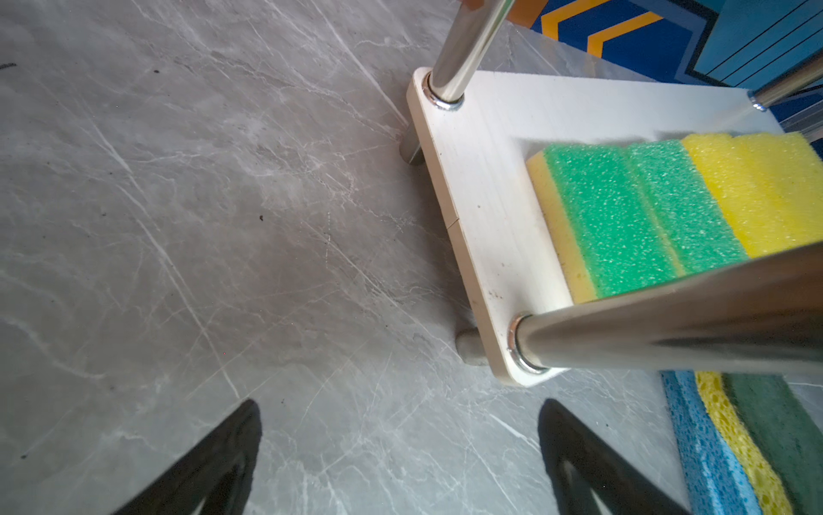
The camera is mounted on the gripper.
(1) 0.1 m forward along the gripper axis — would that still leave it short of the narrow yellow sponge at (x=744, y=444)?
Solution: No.
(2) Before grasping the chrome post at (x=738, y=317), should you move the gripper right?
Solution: Yes.
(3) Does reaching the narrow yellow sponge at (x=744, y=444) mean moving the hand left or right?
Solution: Right.
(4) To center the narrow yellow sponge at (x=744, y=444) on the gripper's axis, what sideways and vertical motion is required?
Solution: Right: 0.254 m, down: 0.124 m.
